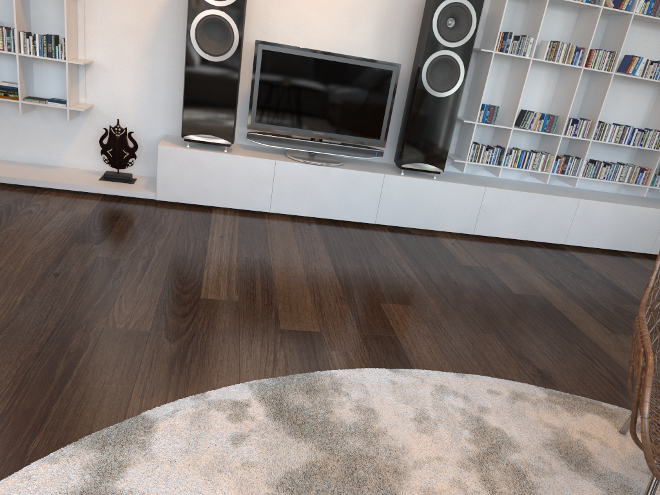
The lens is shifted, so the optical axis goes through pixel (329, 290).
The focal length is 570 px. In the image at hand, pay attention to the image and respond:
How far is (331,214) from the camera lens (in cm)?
339

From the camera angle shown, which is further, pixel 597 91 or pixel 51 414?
pixel 597 91

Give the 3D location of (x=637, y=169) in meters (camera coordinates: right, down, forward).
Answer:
(2.01, -0.79, 3.72)

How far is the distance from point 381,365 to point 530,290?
127 centimetres

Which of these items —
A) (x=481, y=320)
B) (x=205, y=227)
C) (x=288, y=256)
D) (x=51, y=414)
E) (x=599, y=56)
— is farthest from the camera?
(x=599, y=56)

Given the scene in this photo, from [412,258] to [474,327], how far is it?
0.77 meters

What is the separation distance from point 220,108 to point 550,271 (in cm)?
204

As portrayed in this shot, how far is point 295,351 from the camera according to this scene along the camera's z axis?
77.1 inches

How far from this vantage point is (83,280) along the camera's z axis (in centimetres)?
220

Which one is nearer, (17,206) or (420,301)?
(420,301)

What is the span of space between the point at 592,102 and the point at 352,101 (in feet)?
5.10

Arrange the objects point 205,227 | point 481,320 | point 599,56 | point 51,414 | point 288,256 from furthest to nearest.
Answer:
1. point 599,56
2. point 205,227
3. point 288,256
4. point 481,320
5. point 51,414

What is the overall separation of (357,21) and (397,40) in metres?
0.27

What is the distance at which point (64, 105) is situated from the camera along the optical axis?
10.1 feet

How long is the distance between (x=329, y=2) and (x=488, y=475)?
2.77 metres

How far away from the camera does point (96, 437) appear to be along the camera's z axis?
141 cm

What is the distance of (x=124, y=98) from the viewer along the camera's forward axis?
329 cm

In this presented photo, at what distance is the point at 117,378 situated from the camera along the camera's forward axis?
5.45 feet

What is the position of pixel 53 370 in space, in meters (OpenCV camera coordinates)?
(-0.80, 0.23, 1.64)

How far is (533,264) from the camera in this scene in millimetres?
3284

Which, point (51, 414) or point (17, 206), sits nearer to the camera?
point (51, 414)

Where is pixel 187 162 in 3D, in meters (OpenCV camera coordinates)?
(-0.78, -0.71, 3.15)

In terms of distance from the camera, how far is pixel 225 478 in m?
1.35
